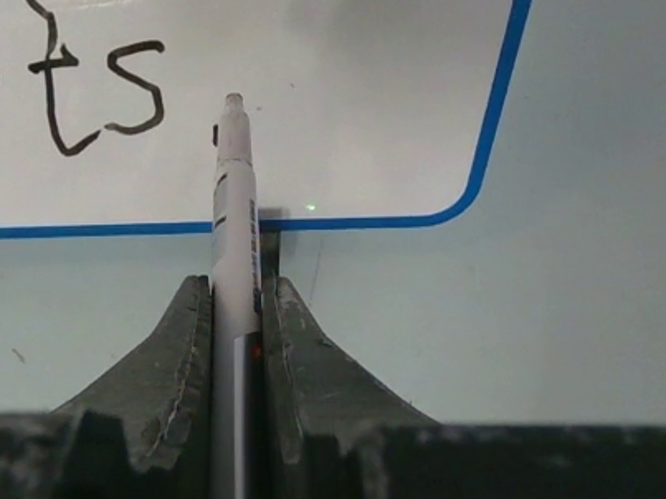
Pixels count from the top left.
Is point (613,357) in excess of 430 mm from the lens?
no

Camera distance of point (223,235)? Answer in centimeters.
15.0 cm

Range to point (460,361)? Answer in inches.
12.6 in

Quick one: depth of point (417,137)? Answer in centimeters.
27.1 cm

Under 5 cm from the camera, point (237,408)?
no

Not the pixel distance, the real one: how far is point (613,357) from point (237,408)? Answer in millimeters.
262 mm

